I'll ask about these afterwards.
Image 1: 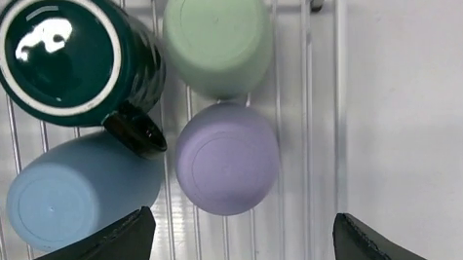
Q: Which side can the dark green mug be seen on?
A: Left.
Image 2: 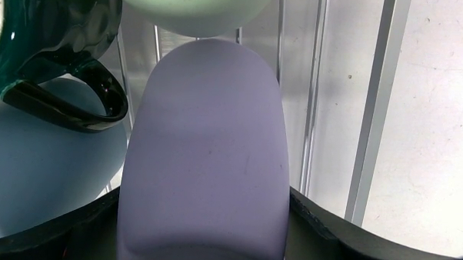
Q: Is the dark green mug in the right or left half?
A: Left.
